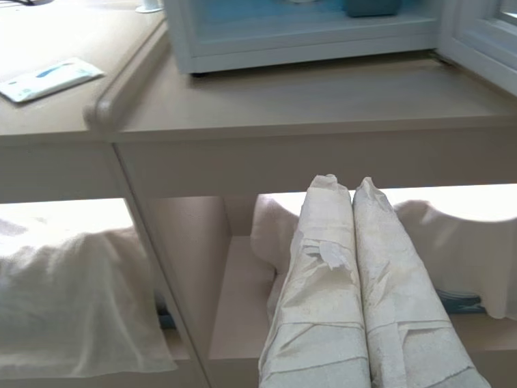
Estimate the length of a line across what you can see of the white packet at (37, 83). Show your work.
Actual size ≈ 12.2 cm
Opposite edges: (3, 94), (93, 65)
Size in pixels = √((93 - 3)² + (94 - 65)²) = 95 px
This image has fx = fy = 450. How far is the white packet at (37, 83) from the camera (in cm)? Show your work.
Distance from the camera = focal length × actual size / size in pixels = 450 × 12.2 / 95 = 57.8 cm
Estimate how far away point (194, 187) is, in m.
0.569
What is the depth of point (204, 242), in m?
0.850
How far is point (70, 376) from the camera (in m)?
0.852
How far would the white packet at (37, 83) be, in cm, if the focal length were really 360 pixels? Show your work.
Distance from the camera = focal length × actual size / size in pixels = 360 × 12.2 / 95 = 46.2 cm
